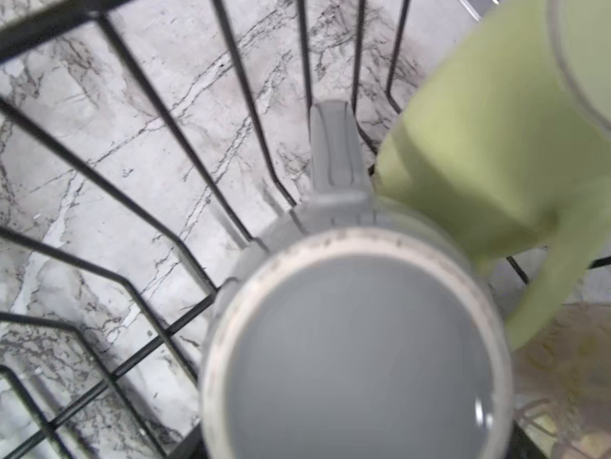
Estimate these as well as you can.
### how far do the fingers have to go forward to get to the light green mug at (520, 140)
29 millimeters

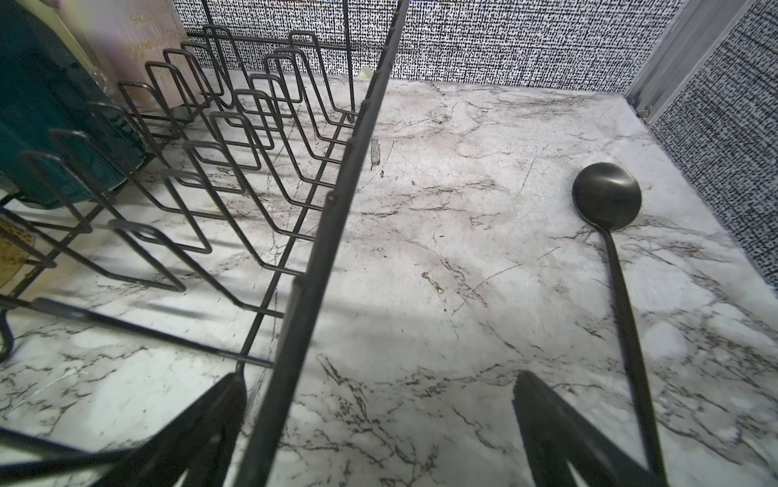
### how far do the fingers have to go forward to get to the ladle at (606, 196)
139 millimeters

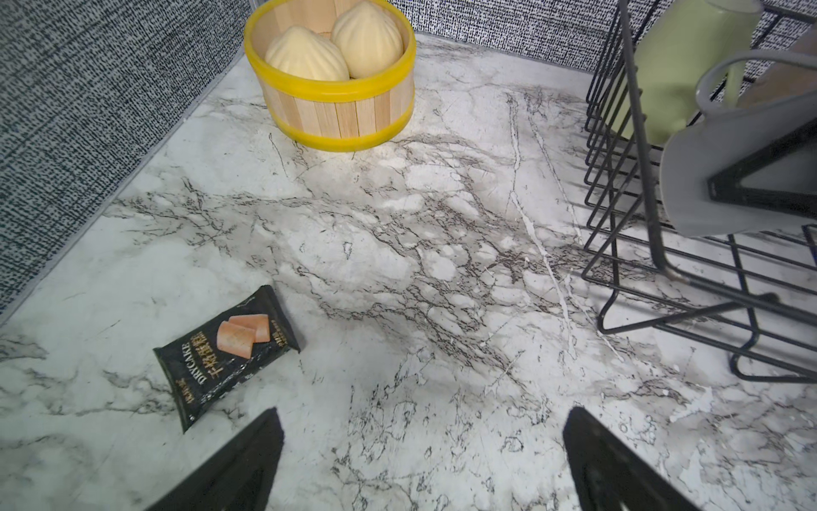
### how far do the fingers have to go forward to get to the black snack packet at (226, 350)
74 millimeters

